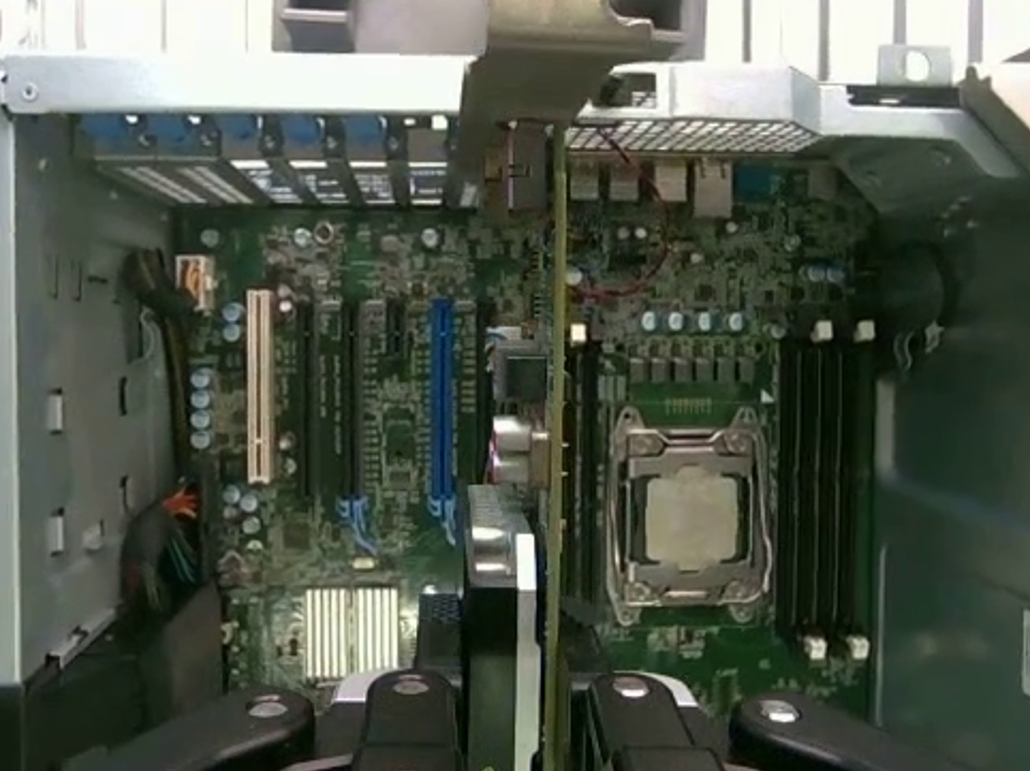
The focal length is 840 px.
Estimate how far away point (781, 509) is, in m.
0.398
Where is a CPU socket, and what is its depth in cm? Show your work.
Pixel: (691, 515)
Edges: (689, 428), (689, 605)
Span in the image = 605 - 428 = 177 px
Real span ≈ 8.3 cm
Distance from the camera = focal length · real span / span in the image = 840 · 8.3 / 177 = 39.4 cm
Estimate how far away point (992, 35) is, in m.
0.422
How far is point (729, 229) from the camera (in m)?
0.388
